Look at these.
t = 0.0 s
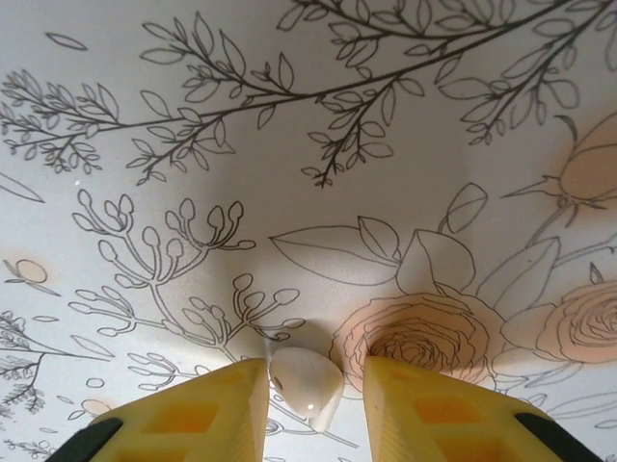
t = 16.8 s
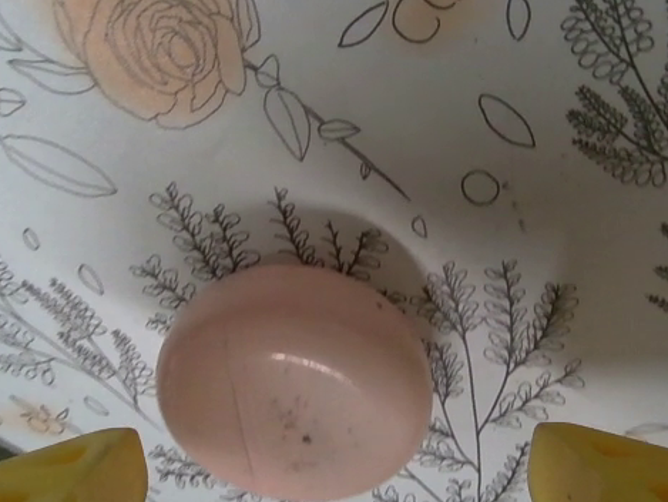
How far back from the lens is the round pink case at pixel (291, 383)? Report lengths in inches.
Approximately 4 inches
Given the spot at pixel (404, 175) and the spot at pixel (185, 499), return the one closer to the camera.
The spot at pixel (404, 175)
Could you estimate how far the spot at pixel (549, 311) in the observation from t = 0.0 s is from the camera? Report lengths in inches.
Approximately 3 inches
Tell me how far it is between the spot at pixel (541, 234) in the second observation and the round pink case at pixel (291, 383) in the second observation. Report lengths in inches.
Approximately 2 inches
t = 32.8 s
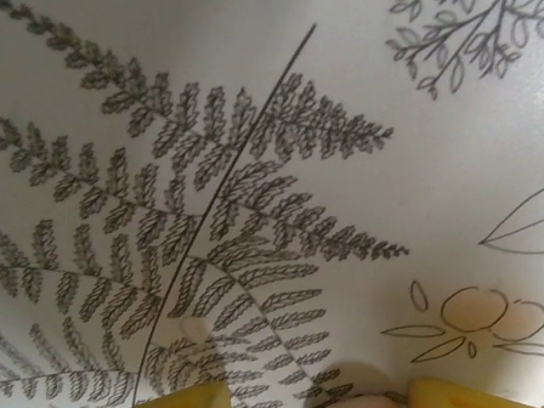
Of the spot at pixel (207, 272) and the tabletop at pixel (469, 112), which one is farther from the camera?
The spot at pixel (207, 272)
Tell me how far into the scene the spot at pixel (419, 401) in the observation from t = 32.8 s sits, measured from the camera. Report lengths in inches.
Approximately 3 inches
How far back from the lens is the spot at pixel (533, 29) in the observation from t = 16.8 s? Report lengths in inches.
Approximately 3 inches
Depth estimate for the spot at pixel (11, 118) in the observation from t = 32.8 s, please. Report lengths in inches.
Approximately 3 inches
